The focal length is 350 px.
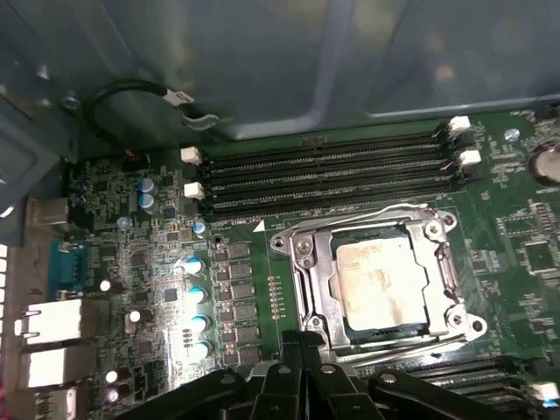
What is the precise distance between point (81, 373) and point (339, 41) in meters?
0.183

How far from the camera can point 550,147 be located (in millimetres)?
194

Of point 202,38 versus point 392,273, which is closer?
point 202,38

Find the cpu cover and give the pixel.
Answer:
[308, 280]

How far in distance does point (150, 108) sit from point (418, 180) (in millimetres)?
147

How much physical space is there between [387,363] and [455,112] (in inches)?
5.81

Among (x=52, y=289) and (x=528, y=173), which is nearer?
(x=52, y=289)

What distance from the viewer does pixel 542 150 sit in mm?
195

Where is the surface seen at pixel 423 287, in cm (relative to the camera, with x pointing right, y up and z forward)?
(7.3, -3.7, 17.4)

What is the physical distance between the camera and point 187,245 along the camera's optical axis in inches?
7.31

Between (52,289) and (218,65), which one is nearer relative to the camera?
(218,65)

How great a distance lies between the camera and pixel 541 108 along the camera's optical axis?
0.684 ft

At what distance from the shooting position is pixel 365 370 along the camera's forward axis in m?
0.167

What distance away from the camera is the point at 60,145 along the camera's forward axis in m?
0.148

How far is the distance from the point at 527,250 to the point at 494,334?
50 mm

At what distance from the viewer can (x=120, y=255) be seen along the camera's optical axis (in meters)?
0.184

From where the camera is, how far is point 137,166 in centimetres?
19.7

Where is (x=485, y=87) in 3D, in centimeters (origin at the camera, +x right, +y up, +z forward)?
(11.1, 6.8, 18.5)
